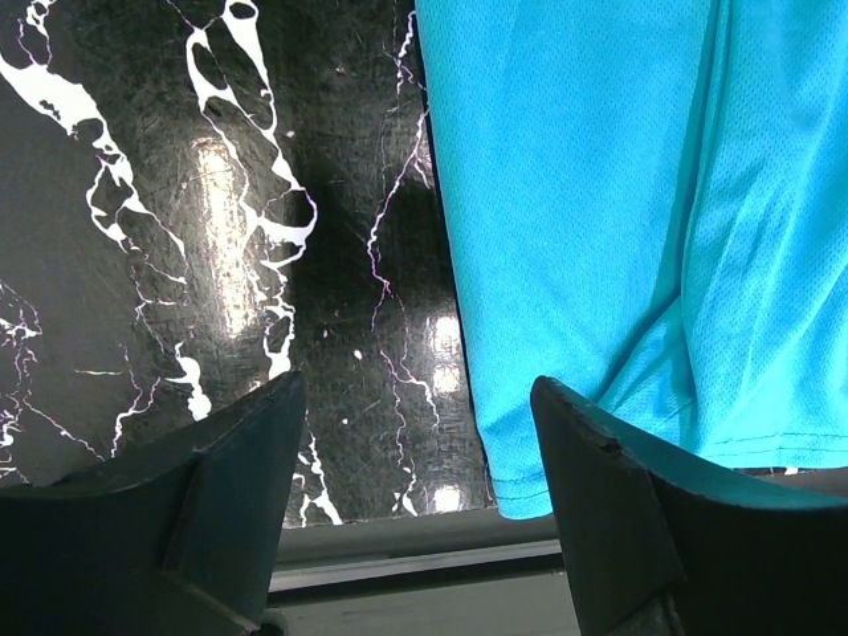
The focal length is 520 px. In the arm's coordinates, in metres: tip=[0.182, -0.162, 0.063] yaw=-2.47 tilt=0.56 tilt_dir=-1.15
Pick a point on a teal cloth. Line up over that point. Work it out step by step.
Teal cloth: at (643, 155)
Spot straight below the gripper: (399, 327)
Gap right in the picture ≈ 0.087 m
Gap up in the picture ≈ 0.065 m
Picture right, in the arm's axes = (cos(yaw), sin(yaw)) = (cos(-2.47), sin(-2.47)) = (-0.783, -0.622)
Picture up, in the arm's axes = (-sin(yaw), cos(yaw)) = (0.622, -0.783)
Move = gap right × picture right + gap up × picture up = 0.087 × (-0.783, -0.622) + 0.065 × (0.622, -0.783) = (-0.028, -0.105) m
New position = tip + move = (0.182, -0.162) + (-0.028, -0.105) = (0.154, -0.267) m
Distance to move = √((-0.028)² + (-0.105)²) = 0.109 m
Lined up to begin with (within 0.02 m)? 0.109 ≥ 0.02, so no
